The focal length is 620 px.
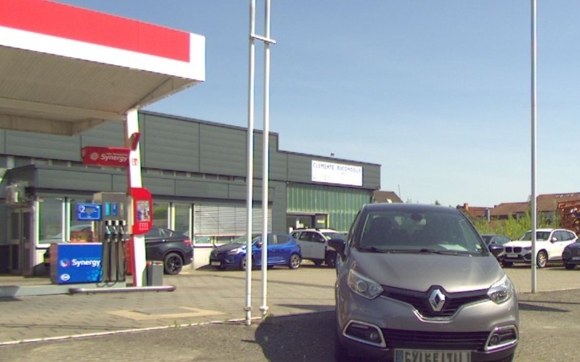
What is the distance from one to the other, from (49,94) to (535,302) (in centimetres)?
1041

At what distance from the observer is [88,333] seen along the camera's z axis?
7.07m

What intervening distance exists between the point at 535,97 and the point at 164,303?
815 cm

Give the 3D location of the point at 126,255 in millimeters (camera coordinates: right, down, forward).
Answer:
(-3833, 1711, 15035)

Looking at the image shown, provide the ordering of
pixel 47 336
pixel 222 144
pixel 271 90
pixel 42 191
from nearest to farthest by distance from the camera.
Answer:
pixel 47 336 → pixel 271 90 → pixel 42 191 → pixel 222 144

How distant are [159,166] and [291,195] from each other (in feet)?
25.4

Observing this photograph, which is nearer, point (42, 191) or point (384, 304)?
point (384, 304)

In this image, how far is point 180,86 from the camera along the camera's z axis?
12512 millimetres

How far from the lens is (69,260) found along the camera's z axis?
13775mm

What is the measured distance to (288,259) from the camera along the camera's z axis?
2500 cm

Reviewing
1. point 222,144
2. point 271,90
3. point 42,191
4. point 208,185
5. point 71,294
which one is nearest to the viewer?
point 271,90

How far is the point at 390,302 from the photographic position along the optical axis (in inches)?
209

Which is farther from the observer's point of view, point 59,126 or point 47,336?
point 59,126

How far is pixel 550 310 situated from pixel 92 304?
313 inches

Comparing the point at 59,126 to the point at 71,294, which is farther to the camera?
the point at 59,126

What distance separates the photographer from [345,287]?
5735mm

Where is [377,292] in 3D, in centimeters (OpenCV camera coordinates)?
(79, 96, 545)

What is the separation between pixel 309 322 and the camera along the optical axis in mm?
8009

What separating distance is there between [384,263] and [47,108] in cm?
1052

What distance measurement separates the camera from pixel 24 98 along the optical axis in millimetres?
13698

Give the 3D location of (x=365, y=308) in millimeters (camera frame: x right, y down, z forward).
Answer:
(666, 1079, 5381)

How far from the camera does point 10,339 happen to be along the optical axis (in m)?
7.36

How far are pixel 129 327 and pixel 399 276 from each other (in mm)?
4279
